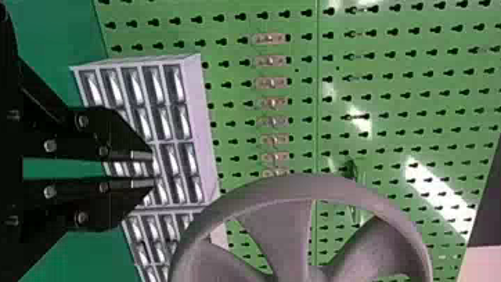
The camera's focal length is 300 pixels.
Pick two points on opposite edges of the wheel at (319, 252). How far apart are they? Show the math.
True size ≈ 25.3 cm
Opposite edges: (176, 252), (426, 252)
Size in pixels = 426 - 176 = 250 px
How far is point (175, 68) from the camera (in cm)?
57.1
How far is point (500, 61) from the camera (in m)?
0.716
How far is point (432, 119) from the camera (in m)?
0.778
